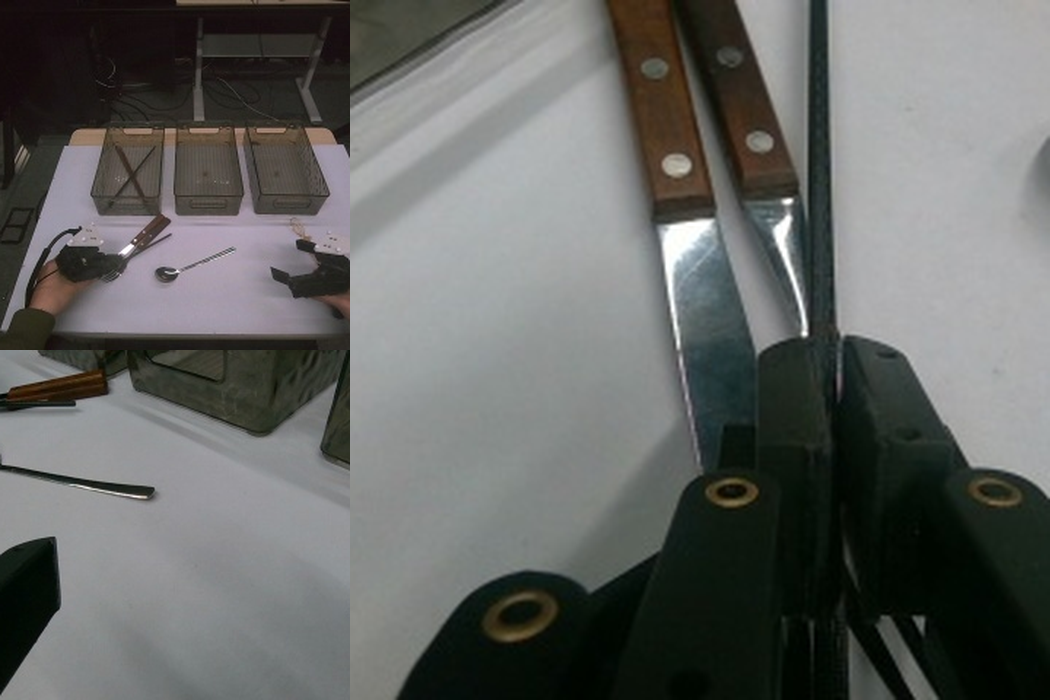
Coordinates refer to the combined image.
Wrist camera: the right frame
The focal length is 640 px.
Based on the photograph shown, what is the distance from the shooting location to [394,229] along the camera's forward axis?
137 millimetres

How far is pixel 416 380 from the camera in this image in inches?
4.79

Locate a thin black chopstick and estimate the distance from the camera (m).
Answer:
(820, 176), 0.141 m

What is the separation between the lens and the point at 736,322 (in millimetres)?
121

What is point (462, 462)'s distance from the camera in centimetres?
11.5

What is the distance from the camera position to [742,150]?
0.442 ft

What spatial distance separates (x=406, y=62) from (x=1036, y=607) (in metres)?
0.17

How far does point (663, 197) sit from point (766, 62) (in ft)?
0.19

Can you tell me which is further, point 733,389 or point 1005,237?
point 1005,237

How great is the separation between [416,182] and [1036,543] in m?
0.14

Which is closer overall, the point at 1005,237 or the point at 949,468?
the point at 949,468

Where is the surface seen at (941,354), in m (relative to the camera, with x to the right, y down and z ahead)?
(0.049, 0.001, 0.124)

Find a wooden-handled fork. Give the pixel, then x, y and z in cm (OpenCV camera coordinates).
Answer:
(744, 112), at (1.0, -5.3, 13.9)

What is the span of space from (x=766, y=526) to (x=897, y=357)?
0.04m

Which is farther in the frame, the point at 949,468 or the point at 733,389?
the point at 733,389

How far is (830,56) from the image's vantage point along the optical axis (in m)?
0.16

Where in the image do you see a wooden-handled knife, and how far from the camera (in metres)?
(716, 313), 0.122 metres

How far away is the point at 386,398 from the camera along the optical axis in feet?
0.39

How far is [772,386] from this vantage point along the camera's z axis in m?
0.09

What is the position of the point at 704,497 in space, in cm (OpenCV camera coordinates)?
(0.1, 1.6, 6.9)
